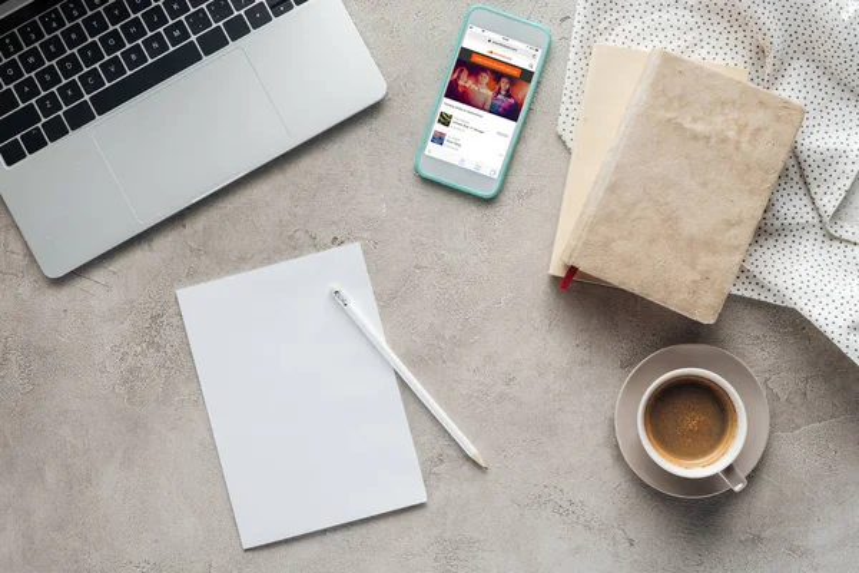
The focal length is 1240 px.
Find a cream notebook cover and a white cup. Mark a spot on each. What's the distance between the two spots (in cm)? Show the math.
Cream notebook cover: at (683, 185), depth ~ 90.5 cm
White cup: at (723, 459), depth ~ 91.1 cm
Offset across the image ~ 20.3 cm
Depth offset = 91.1 - 90.5 = 0.6 cm
Total distance = sqrt(offset across the image**2 + depth offset**2) = sqrt(20.3**2 + 0.6**2) = 20.3 cm
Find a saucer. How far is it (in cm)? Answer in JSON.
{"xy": [689, 361], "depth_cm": 94.7}
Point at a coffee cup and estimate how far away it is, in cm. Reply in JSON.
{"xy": [695, 426], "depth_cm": 93.5}
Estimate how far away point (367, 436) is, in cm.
95.7
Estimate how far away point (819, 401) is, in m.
0.962
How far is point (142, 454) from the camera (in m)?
0.967
